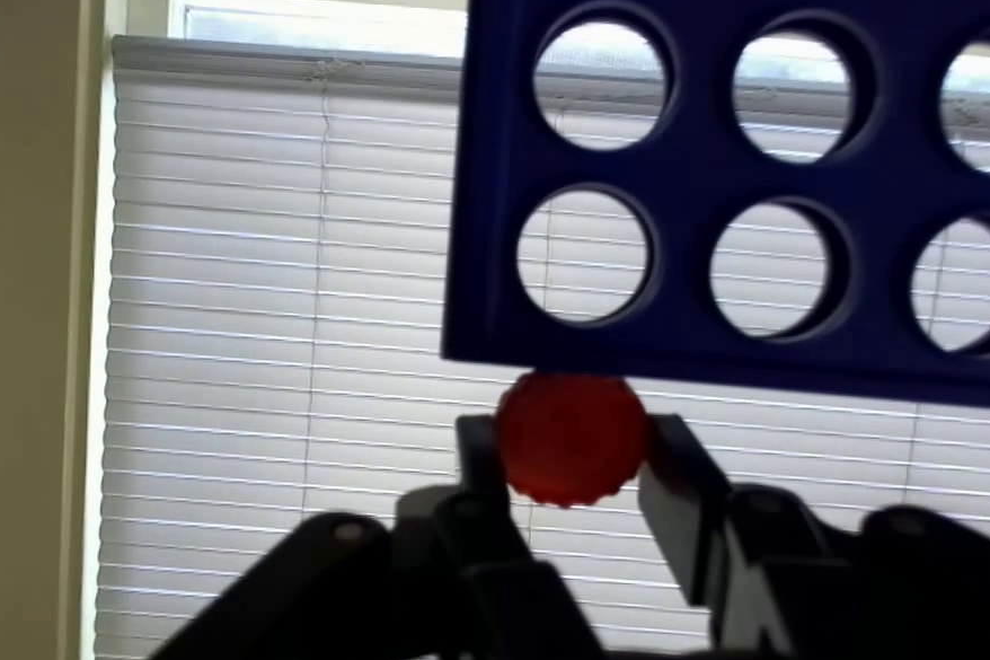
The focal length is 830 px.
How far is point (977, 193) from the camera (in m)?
0.148
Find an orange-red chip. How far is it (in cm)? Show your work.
Location: (572, 430)
Edge pixels: (496, 435), (645, 446)
Size in pixels = √((645 − 496)² + (446 − 435)²) = 149 px
Actual size ≈ 2.9 cm
Distance = focal length × actual size / size in pixels = 830 × 2.9 / 149 = 16.2 cm
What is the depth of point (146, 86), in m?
0.714
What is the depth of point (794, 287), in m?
0.719
